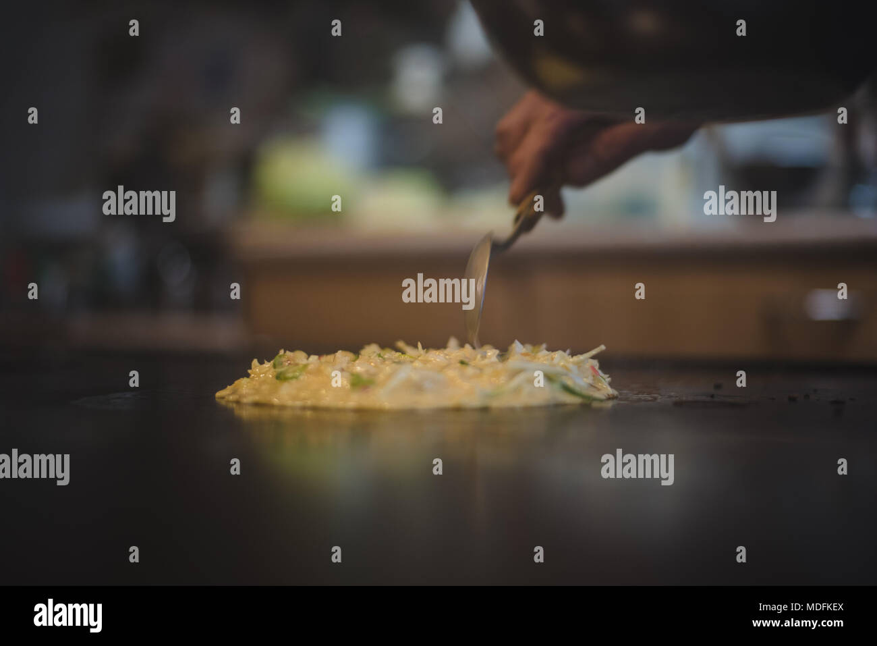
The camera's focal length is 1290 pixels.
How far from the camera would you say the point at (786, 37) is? The depth is 23.7 inches.
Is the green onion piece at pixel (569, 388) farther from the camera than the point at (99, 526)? yes
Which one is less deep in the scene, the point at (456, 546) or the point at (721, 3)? The point at (456, 546) is in front.
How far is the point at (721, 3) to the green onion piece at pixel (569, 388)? Approximately 8.1 inches.
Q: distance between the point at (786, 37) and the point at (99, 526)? About 14.8 inches, straight-line.
